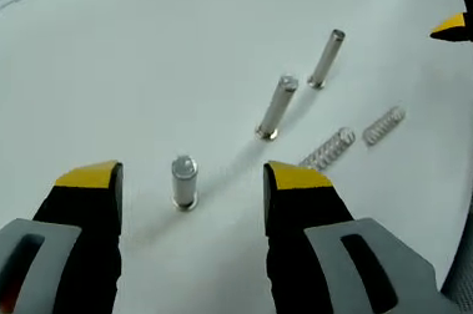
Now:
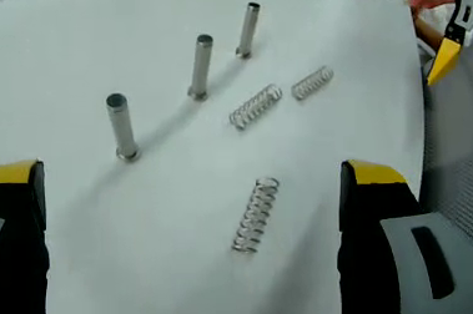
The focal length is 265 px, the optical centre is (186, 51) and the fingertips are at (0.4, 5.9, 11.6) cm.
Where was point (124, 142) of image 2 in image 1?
[181, 191]
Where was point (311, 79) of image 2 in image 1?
[383, 121]
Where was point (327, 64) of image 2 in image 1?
[399, 102]
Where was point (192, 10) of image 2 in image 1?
[256, 16]
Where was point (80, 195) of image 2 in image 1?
[136, 235]
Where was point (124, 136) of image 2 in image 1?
[182, 186]
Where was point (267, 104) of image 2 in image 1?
[339, 150]
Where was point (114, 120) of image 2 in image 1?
[174, 172]
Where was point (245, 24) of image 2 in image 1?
[324, 53]
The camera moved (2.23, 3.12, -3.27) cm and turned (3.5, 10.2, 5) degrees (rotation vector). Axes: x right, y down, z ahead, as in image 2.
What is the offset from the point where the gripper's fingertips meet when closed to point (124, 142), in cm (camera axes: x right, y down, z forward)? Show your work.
In image 1: (181, 191)
Lens distortion: too large to triangulate
Depth by eye ≈ 15.4 cm
Right of the camera ≈ -3.9 cm
Down from the camera ≈ 5.7 cm
From the fingertips = (right, down, depth) - fingertips = (-3.9, 5.7, 15.4) - (0.4, 5.9, 11.6) = (-4.3, -0.2, 3.8) cm
Between the fingers? no
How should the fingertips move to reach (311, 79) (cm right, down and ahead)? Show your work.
In image 1: (383, 121)
Lens distortion: too large to triangulate
Depth by eye ≈ 22.9 cm
Right of the camera ≈ 11.7 cm
Down from the camera ≈ 2.6 cm
From the fingertips = (right, down, depth) - fingertips = (11.7, 2.6, 22.9) - (0.4, 5.9, 11.6) = (11.3, -3.3, 11.3) cm
Between the fingers? no
